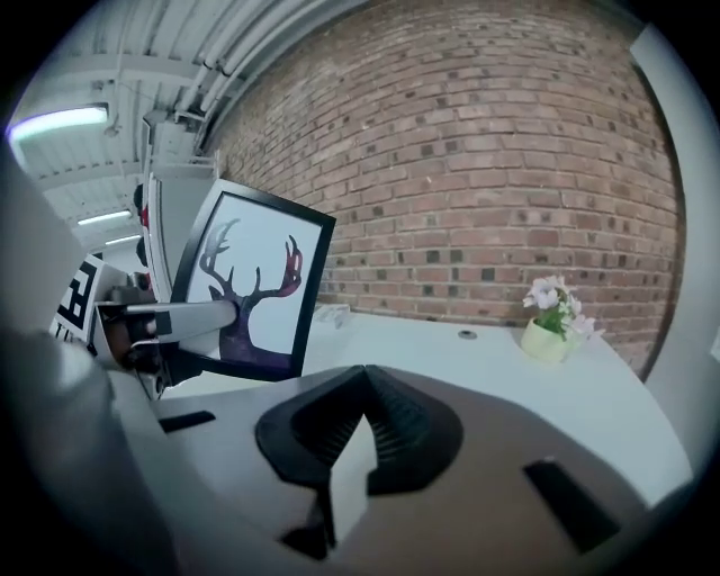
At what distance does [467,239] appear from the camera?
47.8 cm

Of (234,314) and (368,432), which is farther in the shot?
(368,432)

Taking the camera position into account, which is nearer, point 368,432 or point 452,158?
point 368,432

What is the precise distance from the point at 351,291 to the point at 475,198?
1.915 ft

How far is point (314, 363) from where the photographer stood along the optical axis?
0.42m

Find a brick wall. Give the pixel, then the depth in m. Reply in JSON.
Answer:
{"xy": [506, 170], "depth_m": 0.362}

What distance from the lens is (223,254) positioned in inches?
5.62

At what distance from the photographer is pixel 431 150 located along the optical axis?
45.0 cm

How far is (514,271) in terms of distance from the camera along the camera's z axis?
16.81 inches

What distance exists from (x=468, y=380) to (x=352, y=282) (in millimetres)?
546

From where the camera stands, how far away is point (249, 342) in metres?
0.15

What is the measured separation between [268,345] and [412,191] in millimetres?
578

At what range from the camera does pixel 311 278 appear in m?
0.18

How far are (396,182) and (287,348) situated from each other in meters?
0.59

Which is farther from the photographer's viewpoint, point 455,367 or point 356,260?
point 356,260

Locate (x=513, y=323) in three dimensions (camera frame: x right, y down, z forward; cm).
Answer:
(50.5, 14.4, 45.6)

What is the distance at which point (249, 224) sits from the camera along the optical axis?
6.07 inches

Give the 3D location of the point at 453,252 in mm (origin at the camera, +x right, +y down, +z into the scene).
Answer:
(290, -93, 508)
